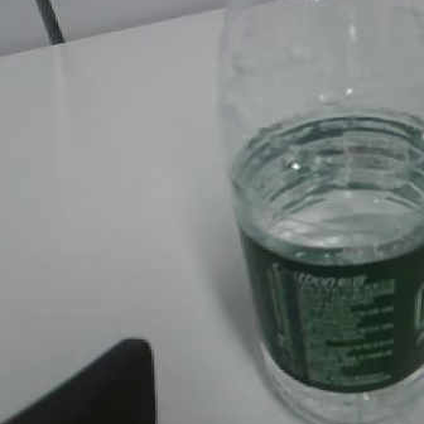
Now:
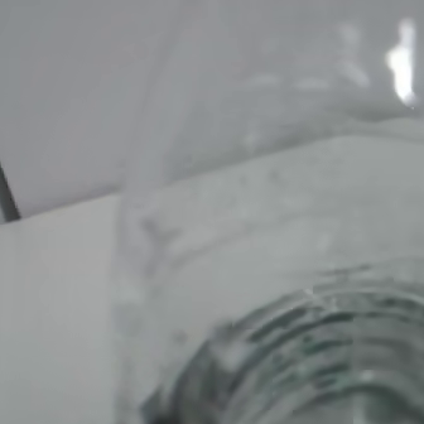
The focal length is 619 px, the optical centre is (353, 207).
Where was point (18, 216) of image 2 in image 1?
[62, 39]
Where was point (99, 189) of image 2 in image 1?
[131, 20]
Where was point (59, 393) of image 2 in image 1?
[117, 161]
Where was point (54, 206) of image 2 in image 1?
[92, 33]
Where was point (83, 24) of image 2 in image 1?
out of view
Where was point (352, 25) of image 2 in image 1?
out of view
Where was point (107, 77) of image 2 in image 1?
out of view
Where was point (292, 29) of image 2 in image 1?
out of view
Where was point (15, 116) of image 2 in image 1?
out of view
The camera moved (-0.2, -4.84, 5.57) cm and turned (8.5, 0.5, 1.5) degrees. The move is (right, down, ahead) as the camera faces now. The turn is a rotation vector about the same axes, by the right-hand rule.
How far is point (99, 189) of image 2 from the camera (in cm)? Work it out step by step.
Same point in image 1: (131, 20)
Lens distortion: small
With the camera's turn undone = (131, 20) rotated by (-8.5, -0.5, -1.5) degrees = (129, 122)
Disparity in y = 122 - 189 = -67 px
Pixels from centre = 122 - 207 = -85 px
Depth = (focal length * move down - pixels from centre * move ahead) / disparity = (619 * (-4.84) - (-85) * 5.57) / (-67) = (-2995.96 - (-473.45)) / (-67) = -2522.51 / (-67) = 37.6 cm
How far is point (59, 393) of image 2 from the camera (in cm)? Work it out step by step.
Same point in image 1: (117, 161)
Lens distortion: small
With the camera's turn undone = (117, 161) rotated by (-8.5, -0.5, -1.5) degrees = (111, 259)
Disparity in y = 259 - 393 = -134 px
Pixels from centre = 259 - 207 = 52 px
Depth = (focal length * move down - pixels from centre * move ahead) / disparity = (619 * (-4.84) - 52 * 5.57) / (-134) = (-2995.96 - 289.64) / (-134) = -3285.6 / (-134) = 24.5 cm
